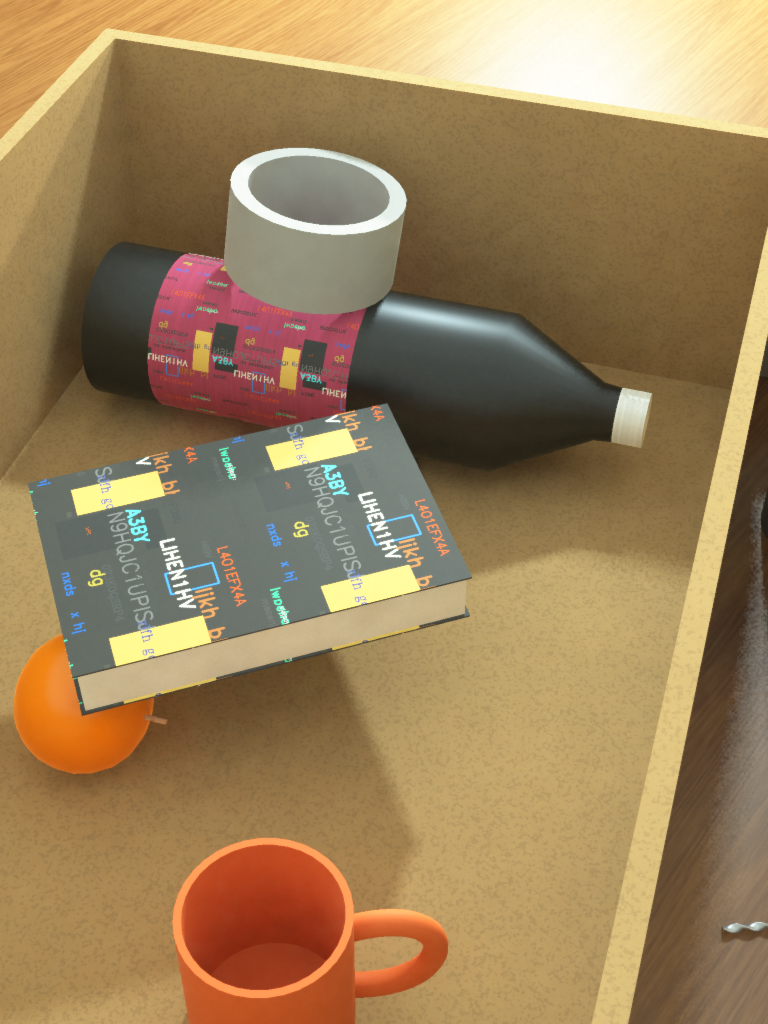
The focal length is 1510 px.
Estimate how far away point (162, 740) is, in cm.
71.1
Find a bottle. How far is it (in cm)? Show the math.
Pixel: (345, 362)
Endpoints: (84, 308), (647, 421)
Span in the image = √((647 − 84)² + (421 − 308)²) = 574 px
Physical span ≈ 31.3 cm
Depth = focal length × physical span ÷ span in the image = 1510 × 31.3 ÷ 574 = 82.3 cm
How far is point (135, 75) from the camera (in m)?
0.877
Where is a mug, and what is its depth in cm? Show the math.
Pixel: (284, 937)
Endpoints: (173, 931), (443, 931)
Span in the image = 443 − 173 = 270 px
Physical span ≈ 10.2 cm
Depth = focal length × physical span ÷ span in the image = 1510 × 10.2 ÷ 270 = 57.0 cm
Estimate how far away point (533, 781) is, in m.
0.695
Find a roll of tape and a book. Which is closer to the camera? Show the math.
Roll of tape: pixel (308, 251), depth ≈ 77.3 cm
Book: pixel (244, 556), depth ≈ 66.8 cm
Compare the depths: 66.8 < 77.3
Closer to the camera: book
